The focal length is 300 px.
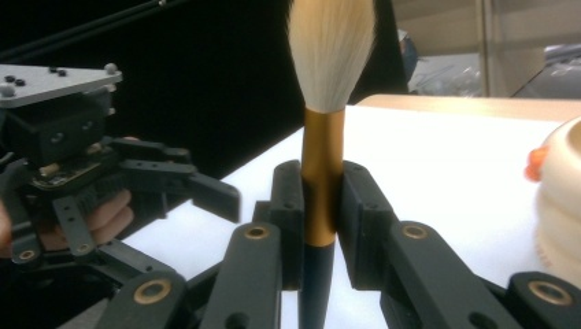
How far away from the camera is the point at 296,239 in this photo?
0.242ft

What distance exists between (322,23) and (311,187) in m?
0.05

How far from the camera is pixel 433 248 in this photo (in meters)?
0.06

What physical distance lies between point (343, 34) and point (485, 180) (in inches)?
11.86

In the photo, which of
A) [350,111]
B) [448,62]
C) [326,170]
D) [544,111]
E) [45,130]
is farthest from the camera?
[448,62]

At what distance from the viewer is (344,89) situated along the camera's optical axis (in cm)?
8.2

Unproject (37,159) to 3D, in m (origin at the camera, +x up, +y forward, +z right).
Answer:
(0.003, 0.171, -0.146)

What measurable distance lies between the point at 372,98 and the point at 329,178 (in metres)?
0.61

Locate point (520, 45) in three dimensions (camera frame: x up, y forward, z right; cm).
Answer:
(55.7, 138.8, 107.9)

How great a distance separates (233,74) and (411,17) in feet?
3.73

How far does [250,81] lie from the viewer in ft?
4.09

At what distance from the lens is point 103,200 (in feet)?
0.68

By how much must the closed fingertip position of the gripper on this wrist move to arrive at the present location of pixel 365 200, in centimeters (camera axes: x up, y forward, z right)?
(-0.3, -3.7, 1.0)

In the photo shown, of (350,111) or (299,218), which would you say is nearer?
(299,218)

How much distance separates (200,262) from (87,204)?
19.9 cm

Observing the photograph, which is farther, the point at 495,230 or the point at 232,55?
the point at 232,55

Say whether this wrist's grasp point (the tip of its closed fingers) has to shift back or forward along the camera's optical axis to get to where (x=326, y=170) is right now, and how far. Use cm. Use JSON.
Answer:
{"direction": "back", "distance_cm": 2.3}

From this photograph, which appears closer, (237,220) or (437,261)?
(437,261)

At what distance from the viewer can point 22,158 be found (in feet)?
0.56

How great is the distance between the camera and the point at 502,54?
1494 millimetres

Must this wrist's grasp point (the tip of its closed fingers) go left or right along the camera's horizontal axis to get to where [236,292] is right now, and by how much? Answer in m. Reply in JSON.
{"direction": "left", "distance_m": 0.018}

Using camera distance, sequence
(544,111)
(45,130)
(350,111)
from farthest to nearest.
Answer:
(350,111), (544,111), (45,130)

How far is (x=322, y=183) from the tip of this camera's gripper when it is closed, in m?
0.02

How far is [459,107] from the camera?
486mm

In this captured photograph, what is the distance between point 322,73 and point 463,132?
38.4 centimetres

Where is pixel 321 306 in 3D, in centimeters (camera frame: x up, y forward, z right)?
(-5.0, 10.6, 1.1)

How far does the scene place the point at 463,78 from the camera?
76.53 inches
